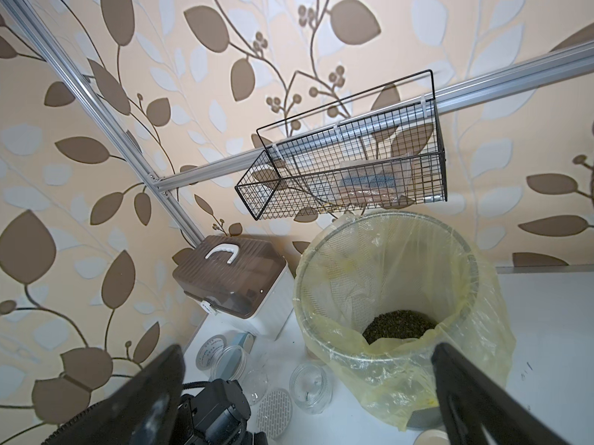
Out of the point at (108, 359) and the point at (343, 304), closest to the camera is the point at (343, 304).
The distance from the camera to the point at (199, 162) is 75.2cm.
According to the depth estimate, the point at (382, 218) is 45.8cm from the camera.
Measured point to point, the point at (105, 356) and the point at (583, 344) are 110.0cm apart.
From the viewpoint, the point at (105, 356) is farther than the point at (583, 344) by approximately 32.3cm.
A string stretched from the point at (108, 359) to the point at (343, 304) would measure 70.3cm.
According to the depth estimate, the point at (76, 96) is 72.9cm from the camera.
